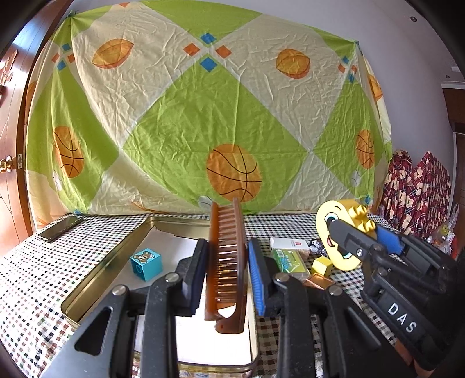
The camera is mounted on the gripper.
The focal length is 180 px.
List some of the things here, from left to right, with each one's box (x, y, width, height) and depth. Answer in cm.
metal tray: [61, 215, 197, 162]; 36.1 cm
white paper sheet: [100, 227, 152, 138]; 13.9 cm
blue toy block: [130, 248, 33, 33]; 22.2 cm
white small box: [270, 237, 40, 23]; 31.9 cm
yellow toy block: [311, 256, 22, 21]; 24.6 cm

